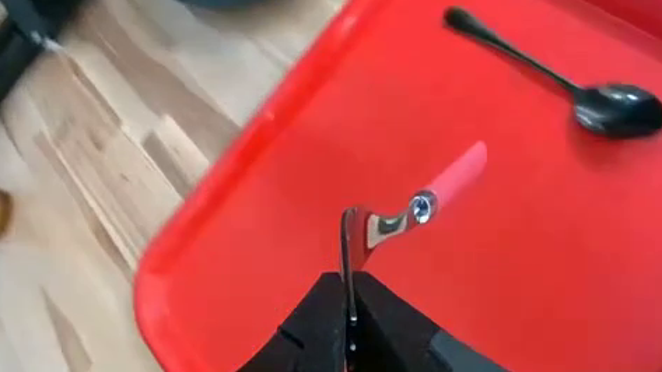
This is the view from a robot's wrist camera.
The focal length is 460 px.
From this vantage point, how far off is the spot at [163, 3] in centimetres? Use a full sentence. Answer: The distance between the lens and the spot at [163, 3] is 50.3 centimetres.
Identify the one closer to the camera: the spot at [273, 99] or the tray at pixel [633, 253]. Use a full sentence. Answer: Between the tray at pixel [633, 253] and the spot at [273, 99], the nearer to the camera turns out to be the tray at pixel [633, 253].
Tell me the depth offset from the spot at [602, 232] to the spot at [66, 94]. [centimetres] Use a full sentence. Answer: Compared with the spot at [602, 232], the spot at [66, 94] is farther from the lens by 22.4 centimetres.
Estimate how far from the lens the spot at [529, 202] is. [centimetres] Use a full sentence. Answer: The spot at [529, 202] sits 32.7 centimetres from the camera.
